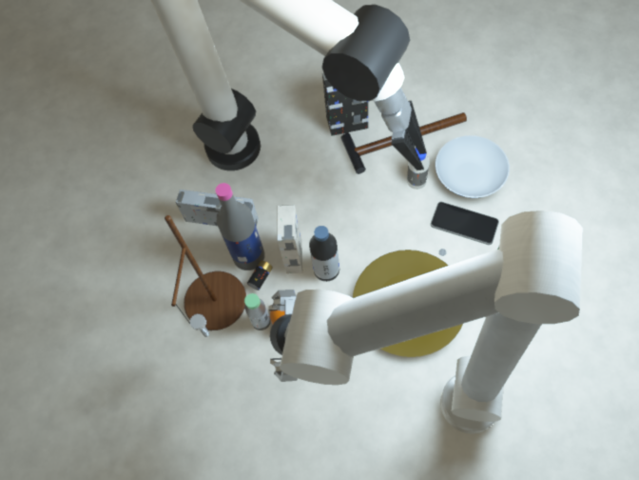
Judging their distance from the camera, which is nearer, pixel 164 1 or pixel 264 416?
pixel 164 1

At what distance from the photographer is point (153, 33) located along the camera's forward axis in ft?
6.175

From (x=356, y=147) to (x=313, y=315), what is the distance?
0.868 m

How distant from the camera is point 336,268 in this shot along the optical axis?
1.465 m

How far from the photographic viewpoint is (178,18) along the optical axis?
4.120 feet

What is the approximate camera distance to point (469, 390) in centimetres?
117.2

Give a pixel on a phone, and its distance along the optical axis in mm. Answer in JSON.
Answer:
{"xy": [465, 223], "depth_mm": 1537}

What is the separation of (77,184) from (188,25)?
0.596m

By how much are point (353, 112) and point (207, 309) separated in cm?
58.9

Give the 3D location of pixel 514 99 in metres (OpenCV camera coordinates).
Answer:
(0.509, -0.365, 1.697)

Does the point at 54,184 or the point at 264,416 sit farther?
the point at 54,184

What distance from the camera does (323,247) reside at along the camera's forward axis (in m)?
1.370

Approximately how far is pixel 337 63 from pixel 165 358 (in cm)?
76.3

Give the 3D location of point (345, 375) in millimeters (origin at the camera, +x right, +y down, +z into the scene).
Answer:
(33, 172, 832)

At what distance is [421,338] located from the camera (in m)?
1.421

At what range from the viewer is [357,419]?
1362 millimetres

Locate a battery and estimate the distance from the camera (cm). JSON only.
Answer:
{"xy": [260, 275], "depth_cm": 148.8}

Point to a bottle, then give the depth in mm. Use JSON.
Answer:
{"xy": [239, 230], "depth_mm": 1361}

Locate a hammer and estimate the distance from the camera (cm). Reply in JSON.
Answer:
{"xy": [385, 142], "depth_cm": 163.5}

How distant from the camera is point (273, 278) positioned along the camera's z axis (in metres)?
1.518
